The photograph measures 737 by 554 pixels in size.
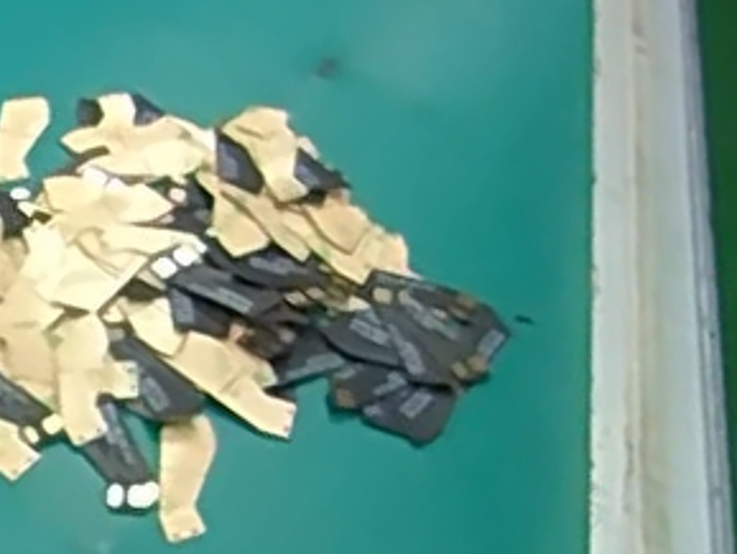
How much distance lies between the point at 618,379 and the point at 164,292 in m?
0.138

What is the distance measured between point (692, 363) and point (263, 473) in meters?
0.146

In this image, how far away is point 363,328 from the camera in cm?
41.5

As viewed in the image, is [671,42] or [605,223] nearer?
[605,223]

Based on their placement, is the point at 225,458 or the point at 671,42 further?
the point at 671,42

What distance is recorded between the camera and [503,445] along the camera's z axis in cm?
40.4

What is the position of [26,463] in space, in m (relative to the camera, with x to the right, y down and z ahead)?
(-0.087, 0.047, 0.366)

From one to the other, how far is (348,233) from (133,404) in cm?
9.1

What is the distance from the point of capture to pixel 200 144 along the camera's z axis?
0.448m

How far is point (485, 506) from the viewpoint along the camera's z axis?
389 mm

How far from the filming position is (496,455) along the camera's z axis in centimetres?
40.1

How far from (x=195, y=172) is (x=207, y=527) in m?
0.121

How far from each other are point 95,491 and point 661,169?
23.4 centimetres

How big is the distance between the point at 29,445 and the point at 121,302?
0.163 ft

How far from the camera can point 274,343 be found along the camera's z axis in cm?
40.1

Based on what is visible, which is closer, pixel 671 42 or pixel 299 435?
pixel 299 435

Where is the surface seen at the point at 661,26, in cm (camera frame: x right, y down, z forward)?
(11.5, -9.8, 55.2)

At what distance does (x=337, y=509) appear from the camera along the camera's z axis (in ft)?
1.244

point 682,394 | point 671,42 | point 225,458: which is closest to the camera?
point 225,458

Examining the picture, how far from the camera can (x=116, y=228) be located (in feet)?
1.358

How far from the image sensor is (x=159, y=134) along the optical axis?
0.448 m

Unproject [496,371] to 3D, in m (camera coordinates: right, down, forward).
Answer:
(0.038, 0.028, 0.420)

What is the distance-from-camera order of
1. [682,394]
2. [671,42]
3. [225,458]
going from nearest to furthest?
1. [225,458]
2. [682,394]
3. [671,42]
